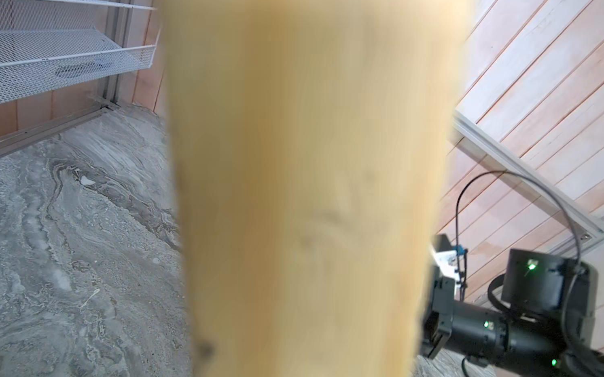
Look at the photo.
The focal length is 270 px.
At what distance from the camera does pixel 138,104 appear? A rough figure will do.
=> 27 inches
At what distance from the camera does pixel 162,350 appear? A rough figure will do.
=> 13 inches
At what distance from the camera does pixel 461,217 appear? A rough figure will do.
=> 30 inches
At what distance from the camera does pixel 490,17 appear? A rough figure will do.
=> 23 inches
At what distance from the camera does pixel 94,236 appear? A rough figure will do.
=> 15 inches
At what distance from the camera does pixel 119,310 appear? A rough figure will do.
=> 13 inches
